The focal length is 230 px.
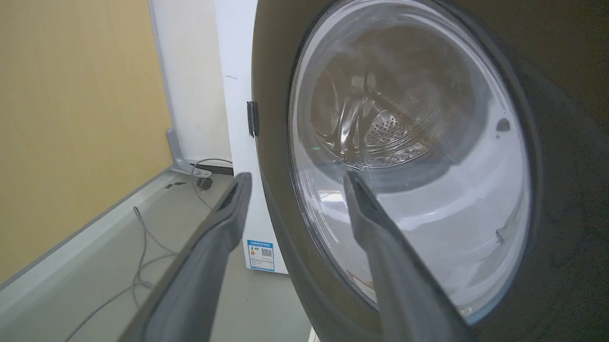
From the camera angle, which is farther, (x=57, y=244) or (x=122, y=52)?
(x=122, y=52)

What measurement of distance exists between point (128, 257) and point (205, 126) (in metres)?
0.597

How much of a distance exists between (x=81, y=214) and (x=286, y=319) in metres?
0.718

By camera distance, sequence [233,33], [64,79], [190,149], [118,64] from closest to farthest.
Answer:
[233,33] < [64,79] < [118,64] < [190,149]

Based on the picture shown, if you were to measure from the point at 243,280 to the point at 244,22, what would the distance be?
2.048 feet

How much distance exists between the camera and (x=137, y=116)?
86.9 cm

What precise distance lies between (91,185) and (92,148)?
11.9 cm

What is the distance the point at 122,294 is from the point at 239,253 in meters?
0.321

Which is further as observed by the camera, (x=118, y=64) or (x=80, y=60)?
(x=118, y=64)

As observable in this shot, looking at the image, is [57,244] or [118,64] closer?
[57,244]

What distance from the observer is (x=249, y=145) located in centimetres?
45.9

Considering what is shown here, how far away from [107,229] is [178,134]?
484 millimetres

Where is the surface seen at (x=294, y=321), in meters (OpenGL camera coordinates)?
(-0.017, -0.375, -0.551)

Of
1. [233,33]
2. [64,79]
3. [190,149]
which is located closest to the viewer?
[233,33]

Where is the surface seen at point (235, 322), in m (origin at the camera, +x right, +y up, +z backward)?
(-0.160, -0.378, -0.550)

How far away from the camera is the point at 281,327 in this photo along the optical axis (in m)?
0.538

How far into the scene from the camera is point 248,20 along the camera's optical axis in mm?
363

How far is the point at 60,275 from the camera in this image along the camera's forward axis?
650mm

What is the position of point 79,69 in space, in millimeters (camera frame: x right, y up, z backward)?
(-650, 283, -646)

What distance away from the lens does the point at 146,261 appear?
703 millimetres

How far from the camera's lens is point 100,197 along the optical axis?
76.9 centimetres

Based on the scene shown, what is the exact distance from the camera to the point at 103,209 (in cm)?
78.5

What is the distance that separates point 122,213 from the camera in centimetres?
86.9
